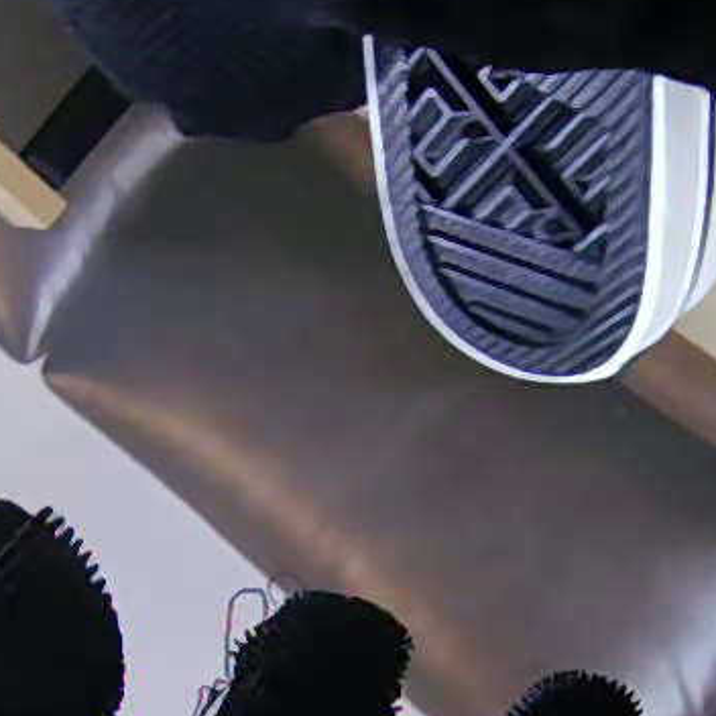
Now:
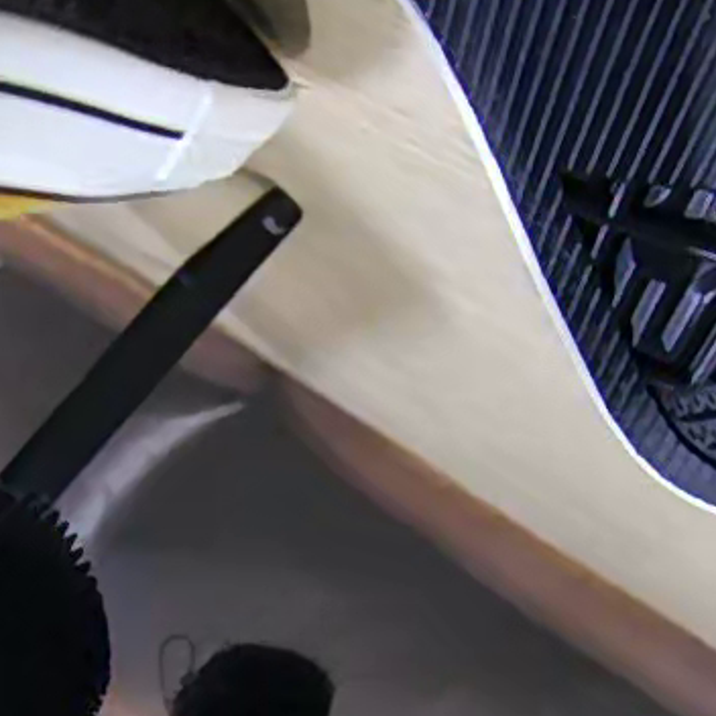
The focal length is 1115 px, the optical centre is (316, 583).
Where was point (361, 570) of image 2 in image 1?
[363, 269]
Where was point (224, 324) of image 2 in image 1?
hidden
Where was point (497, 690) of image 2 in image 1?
[488, 383]
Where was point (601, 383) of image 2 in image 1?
moved
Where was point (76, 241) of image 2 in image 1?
out of view
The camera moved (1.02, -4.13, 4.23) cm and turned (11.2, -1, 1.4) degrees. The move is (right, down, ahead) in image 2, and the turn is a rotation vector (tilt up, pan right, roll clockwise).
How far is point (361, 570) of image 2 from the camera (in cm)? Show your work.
Match in image 1: (363, 269)
Lens distortion: small
Corrected for the turn = (363, 269) rotated by (-11.2, 1, -1.4) degrees = (376, 493)
Disparity in y = 493 − 570 = -77 px
Pixels from centre = 493 − 583 = -90 px
Depth = (focal length × move down − pixels from centre × move ahead) / disparity = (1115 × (-4.13) − (-90) × 4.23) / (-77) = (-4604.95 − (-380.7)) / (-77) = -4224.25 / (-77) = 54.9 cm
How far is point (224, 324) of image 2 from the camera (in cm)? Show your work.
Match in image 1: hidden, so can't triangulate
Estimated depth ≈ 62.6 cm
